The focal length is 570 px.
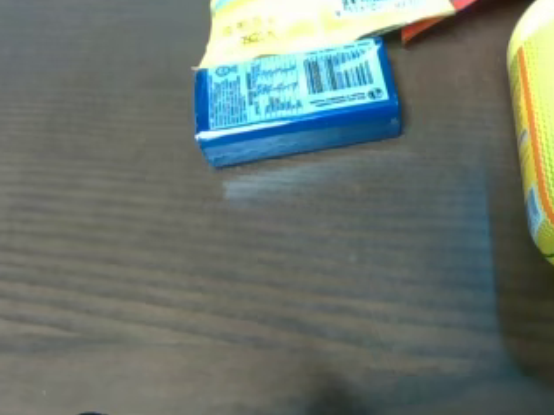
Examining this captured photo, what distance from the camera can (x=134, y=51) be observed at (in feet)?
0.946

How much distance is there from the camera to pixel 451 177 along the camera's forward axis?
8.35 inches

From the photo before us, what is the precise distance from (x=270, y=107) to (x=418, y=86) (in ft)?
0.218

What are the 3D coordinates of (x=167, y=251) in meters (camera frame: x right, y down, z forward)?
(-0.040, 0.017, 0.223)

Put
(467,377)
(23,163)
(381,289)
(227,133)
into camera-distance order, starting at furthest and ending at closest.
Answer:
(23,163) → (227,133) → (381,289) → (467,377)

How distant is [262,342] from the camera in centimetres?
19.4

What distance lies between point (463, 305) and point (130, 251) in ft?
0.411

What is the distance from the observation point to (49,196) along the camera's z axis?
25.0cm

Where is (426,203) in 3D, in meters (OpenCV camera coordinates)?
(0.056, -0.001, 0.208)

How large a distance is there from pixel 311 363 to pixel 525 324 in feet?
0.236

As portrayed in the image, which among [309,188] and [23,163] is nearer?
[309,188]

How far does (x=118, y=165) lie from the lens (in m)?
0.251

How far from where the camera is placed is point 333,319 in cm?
19.3

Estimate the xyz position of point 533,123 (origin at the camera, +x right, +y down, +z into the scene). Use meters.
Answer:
(0.080, -0.026, 0.168)

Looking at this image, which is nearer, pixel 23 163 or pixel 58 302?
pixel 58 302

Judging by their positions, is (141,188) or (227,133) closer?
(227,133)

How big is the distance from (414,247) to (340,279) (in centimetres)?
2.9

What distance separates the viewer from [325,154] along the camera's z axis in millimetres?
231

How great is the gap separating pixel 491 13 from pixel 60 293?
217 mm

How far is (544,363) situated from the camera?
168mm

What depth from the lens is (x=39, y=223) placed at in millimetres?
243

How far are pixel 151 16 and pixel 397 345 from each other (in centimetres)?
20.7

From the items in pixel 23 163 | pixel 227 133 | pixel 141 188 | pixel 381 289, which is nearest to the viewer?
pixel 381 289
